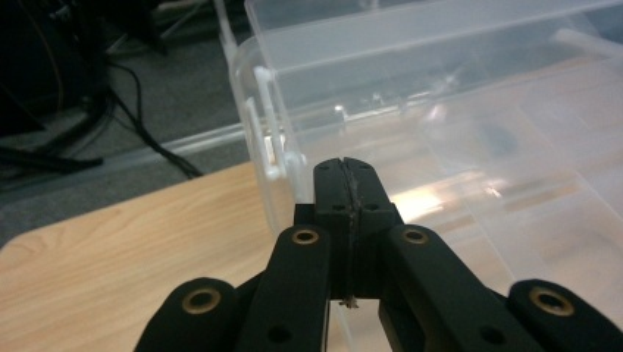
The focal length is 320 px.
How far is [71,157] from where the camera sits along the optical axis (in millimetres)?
1135

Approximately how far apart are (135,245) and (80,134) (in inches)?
44.45

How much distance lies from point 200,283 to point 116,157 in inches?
49.98

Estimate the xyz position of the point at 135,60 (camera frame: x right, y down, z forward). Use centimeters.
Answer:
(-79.9, -52.9, 145.1)

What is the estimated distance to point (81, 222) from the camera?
0.329m

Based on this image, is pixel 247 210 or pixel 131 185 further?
pixel 131 185

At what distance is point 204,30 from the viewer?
5.178 feet

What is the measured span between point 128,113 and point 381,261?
4.623ft

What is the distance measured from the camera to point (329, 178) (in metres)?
0.104

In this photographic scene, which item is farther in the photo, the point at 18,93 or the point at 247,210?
the point at 18,93

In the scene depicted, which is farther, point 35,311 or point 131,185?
point 131,185

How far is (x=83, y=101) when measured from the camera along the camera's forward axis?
49.44 inches

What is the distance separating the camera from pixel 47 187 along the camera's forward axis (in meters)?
1.063

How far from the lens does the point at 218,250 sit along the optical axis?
1.016 ft

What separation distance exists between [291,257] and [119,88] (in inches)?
61.58

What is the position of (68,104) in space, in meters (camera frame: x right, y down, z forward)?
(-0.924, -0.272, 1.206)

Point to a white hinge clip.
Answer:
[268,132]

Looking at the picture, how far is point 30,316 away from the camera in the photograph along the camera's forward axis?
0.911 feet
